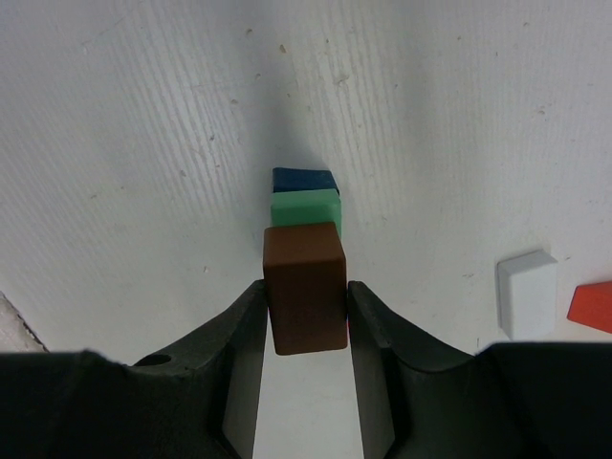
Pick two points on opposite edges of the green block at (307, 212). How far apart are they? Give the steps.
Real size ≈ 2.9 cm
Edges: (271, 212), (340, 212)
Size in pixels = 340 − 271 = 69 px
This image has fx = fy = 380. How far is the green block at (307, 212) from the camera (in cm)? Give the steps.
Depth = focal length × real size / size in pixels = 380 × 2.9 / 69 = 16.0 cm
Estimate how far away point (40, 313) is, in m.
0.216
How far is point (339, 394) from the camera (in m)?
0.274
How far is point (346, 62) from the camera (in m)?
0.171
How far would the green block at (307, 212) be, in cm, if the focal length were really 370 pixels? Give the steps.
Depth = focal length × real size / size in pixels = 370 × 2.9 / 69 = 15.6 cm
